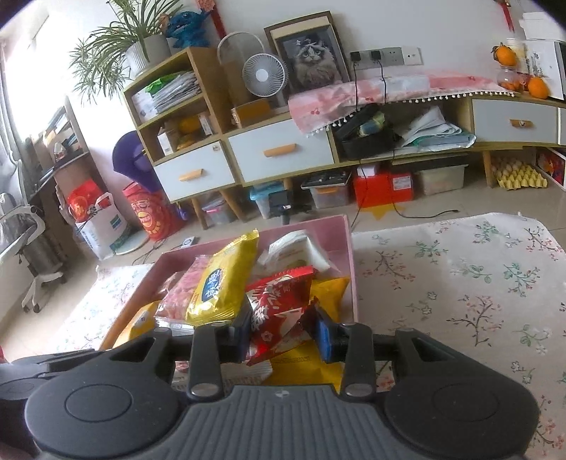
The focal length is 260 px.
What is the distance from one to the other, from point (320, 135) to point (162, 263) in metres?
0.732

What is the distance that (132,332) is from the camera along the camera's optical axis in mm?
214

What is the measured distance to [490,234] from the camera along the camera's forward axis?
0.238 m

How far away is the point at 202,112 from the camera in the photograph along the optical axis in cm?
101.2

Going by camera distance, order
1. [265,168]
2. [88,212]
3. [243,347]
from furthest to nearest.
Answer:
[88,212] > [265,168] > [243,347]

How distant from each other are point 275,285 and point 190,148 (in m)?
1.017

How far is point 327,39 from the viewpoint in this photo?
81.2 centimetres

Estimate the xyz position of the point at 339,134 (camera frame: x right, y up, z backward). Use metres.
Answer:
(0.194, 0.402, -0.837)

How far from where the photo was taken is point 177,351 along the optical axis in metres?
0.084

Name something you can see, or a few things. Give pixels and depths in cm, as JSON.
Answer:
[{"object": "red packet", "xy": [279, 304], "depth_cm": 13.0}]

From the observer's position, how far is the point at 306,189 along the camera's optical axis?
1050 mm

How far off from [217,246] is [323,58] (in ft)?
3.286

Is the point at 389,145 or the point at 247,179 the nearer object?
the point at 389,145

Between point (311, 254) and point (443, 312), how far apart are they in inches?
5.08

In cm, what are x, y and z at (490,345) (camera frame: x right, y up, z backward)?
(16.2, -7.4, -14.8)

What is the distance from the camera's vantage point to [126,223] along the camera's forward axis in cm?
156.4

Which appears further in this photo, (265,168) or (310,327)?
(265,168)

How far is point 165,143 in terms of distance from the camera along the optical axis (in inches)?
39.48
